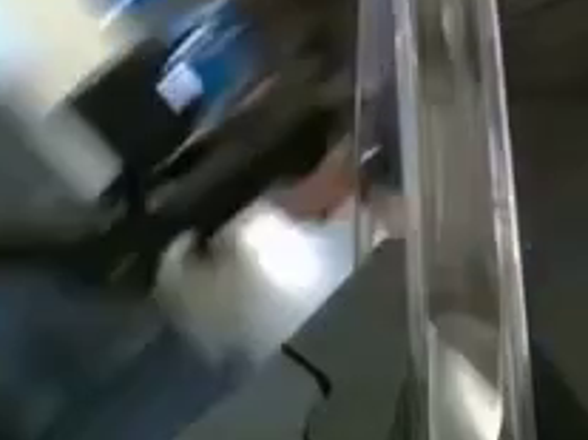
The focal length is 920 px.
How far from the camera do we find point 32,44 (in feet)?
10.815

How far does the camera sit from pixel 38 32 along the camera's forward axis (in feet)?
10.836

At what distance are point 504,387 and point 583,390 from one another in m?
0.011

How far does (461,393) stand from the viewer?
0.082 metres

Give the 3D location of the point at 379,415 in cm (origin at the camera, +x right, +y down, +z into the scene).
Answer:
(0.6, 1.4, 6.8)

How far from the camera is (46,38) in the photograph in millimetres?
3318

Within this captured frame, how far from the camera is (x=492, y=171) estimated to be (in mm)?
90

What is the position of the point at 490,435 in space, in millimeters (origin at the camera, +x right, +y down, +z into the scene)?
(17, 18, 80)

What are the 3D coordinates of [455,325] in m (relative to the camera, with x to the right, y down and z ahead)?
(0.015, 0.009, 0.084)

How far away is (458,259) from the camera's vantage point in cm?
8.6

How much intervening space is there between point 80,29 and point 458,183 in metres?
3.457

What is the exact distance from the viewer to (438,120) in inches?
3.62

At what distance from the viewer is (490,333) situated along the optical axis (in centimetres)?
8.4

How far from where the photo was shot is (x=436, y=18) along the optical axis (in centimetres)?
9.7
